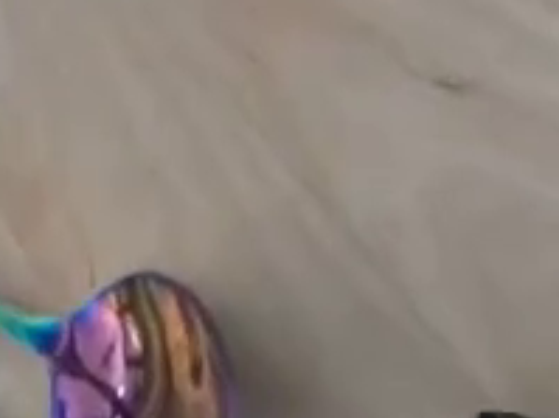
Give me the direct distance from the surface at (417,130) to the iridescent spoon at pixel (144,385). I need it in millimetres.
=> About 49 mm
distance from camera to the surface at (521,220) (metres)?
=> About 0.117 m
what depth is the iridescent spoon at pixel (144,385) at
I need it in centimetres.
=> About 11.5 cm
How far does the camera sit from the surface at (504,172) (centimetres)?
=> About 11.9 cm
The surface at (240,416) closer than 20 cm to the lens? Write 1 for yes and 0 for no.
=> 1
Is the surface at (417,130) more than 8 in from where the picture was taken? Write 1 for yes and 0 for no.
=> 0
